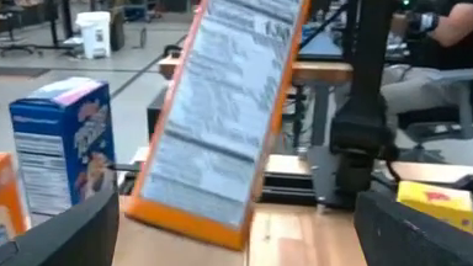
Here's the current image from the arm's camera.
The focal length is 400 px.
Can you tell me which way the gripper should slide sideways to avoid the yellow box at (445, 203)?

Left

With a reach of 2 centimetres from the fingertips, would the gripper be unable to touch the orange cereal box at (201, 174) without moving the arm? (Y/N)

Y

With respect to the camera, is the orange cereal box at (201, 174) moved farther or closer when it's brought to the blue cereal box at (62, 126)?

Farther

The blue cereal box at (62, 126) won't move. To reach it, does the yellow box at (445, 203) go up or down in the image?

Up

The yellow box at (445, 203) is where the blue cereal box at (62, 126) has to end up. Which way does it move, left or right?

Right

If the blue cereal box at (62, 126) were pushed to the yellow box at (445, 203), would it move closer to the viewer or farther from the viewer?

Farther

